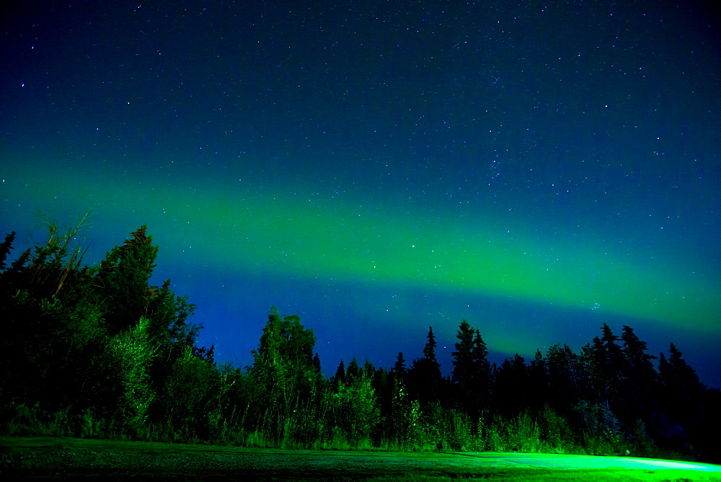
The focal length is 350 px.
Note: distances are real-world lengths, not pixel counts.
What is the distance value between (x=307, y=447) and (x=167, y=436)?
3.92 meters

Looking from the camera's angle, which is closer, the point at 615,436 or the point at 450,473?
the point at 450,473

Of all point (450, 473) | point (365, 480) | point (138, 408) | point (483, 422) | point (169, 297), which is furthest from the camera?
point (169, 297)

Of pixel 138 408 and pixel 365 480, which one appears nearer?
pixel 365 480

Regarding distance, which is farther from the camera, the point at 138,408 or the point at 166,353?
the point at 166,353

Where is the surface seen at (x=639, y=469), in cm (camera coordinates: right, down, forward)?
(666, 544, 828)

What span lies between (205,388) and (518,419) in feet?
45.0

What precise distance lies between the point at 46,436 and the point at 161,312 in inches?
887

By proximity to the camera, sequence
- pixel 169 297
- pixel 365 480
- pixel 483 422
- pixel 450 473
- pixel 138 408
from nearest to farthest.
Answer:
pixel 365 480 < pixel 450 473 < pixel 138 408 < pixel 483 422 < pixel 169 297

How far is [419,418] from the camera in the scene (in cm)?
1381

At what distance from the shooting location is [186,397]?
444 inches

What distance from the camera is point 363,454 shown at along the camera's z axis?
27.2 feet

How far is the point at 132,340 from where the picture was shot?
11312 millimetres

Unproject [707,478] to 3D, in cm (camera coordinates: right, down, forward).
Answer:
(731, 499, 732)

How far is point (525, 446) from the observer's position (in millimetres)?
14508

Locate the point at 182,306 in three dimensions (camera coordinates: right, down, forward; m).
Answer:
(-14.43, 5.30, 28.20)

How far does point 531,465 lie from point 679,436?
6307 cm

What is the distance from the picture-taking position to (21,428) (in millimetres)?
7703

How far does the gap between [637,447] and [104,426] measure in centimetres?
2211

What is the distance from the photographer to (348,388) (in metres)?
13.6

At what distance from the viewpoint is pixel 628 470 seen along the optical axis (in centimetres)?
778

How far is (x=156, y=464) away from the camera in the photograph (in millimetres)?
4426

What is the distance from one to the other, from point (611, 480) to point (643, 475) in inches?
77.1
